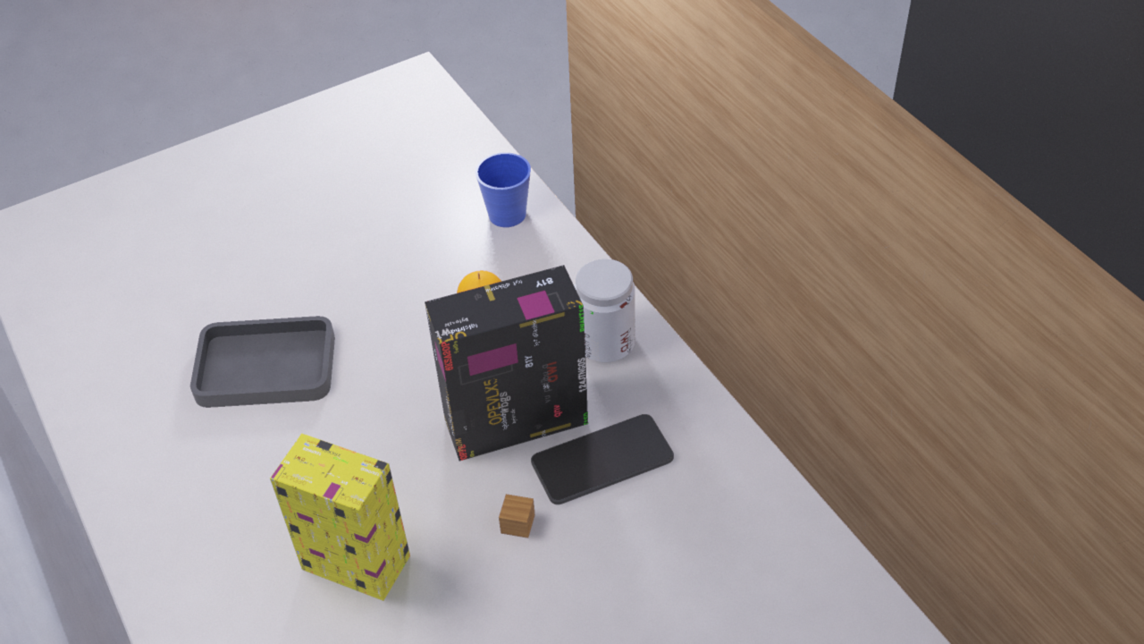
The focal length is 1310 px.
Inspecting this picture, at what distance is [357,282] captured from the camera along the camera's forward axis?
1.69 metres

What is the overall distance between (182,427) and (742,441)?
2.138ft

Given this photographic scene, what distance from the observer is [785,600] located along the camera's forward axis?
1.36 m

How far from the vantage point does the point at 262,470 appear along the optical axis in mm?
1491

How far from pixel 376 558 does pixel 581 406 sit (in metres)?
0.30

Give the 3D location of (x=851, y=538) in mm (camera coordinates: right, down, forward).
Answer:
(299, 231, 1404)

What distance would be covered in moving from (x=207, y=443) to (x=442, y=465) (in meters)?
0.28

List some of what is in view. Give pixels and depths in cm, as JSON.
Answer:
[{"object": "box", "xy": [510, 360], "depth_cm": 139.4}]

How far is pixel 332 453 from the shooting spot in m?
1.29

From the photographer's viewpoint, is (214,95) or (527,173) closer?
(527,173)

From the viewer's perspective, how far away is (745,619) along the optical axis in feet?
4.41

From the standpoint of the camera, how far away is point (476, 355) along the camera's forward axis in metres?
1.37

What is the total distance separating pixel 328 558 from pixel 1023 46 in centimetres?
170.0

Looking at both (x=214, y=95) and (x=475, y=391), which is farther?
(x=214, y=95)

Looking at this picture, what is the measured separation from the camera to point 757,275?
191.1cm

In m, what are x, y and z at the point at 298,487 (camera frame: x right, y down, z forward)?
(-0.265, 0.159, 1.267)

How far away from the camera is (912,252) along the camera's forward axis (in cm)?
154.4

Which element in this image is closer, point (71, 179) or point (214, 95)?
point (71, 179)
